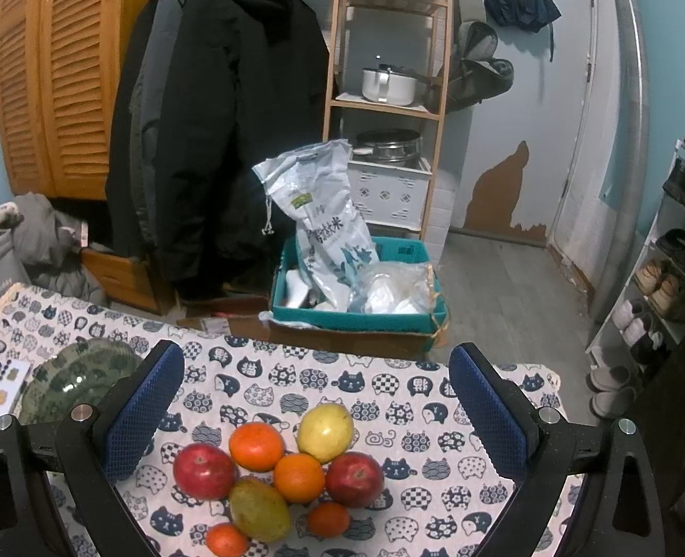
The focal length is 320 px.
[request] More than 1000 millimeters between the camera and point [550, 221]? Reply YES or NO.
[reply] YES
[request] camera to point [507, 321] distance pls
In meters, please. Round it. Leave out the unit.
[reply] 1.17
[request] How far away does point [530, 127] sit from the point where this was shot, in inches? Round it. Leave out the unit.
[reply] 52
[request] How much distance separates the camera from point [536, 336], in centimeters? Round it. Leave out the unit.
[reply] 111
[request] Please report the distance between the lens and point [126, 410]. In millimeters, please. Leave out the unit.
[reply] 67
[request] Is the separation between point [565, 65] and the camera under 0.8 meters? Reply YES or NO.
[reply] NO
